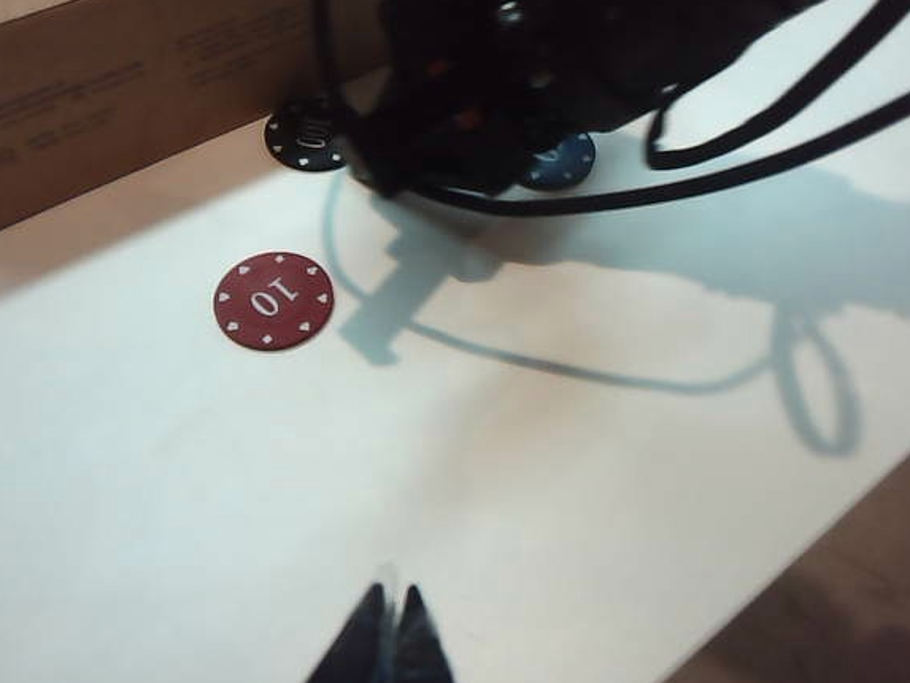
**What move in the plane at right angles to the fingers makes the tool tip face the box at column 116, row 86 head-on? Give it in inches. Return JSON. Count left and down as positive.**
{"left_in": 4.2, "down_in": -1.3}

**What depth would a depth sensor at the camera report for the box? Give it in inches. Return JSON.**
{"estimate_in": 9.5}

